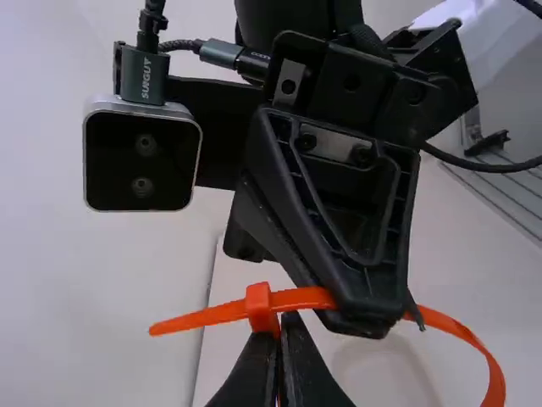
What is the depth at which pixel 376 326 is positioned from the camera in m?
0.073

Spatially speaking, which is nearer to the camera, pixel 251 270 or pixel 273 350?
pixel 273 350

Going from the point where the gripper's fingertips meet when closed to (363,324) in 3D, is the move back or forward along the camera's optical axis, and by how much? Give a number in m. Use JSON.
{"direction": "back", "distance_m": 0.022}

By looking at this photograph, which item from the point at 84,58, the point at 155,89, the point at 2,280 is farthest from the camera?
the point at 84,58

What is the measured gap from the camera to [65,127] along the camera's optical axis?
0.561m

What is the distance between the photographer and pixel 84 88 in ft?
2.140

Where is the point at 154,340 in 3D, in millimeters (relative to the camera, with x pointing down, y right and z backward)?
(232, -215, -572)

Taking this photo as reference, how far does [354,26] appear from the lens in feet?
0.615

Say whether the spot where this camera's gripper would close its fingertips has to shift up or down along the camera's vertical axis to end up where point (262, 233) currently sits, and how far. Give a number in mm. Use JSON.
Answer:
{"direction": "up", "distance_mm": 26}

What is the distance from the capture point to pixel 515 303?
0.512 m

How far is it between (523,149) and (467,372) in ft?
1.882

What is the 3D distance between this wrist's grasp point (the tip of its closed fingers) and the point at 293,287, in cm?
64.4

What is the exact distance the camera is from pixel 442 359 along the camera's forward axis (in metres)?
0.484

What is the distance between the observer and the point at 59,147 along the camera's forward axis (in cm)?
53.1

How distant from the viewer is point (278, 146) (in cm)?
10.7

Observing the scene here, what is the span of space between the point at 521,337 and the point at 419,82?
513 mm

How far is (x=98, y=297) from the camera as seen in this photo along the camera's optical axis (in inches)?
19.32

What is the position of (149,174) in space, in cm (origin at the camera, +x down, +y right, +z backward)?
(-1.3, -5.1, -13.0)

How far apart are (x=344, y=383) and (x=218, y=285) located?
0.421 meters

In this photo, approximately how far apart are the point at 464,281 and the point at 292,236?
1.960 ft

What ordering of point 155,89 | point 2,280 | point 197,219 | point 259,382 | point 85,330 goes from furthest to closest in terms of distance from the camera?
1. point 197,219
2. point 85,330
3. point 2,280
4. point 155,89
5. point 259,382

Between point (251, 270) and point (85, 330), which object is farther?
point (251, 270)

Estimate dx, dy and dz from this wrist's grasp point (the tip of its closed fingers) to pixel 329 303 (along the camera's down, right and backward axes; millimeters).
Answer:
(-13, 11, 22)

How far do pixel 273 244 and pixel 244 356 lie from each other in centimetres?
3.8

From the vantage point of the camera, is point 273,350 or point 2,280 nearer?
point 273,350

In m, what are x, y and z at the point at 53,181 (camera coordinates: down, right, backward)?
(-0.039, -0.338, -0.492)
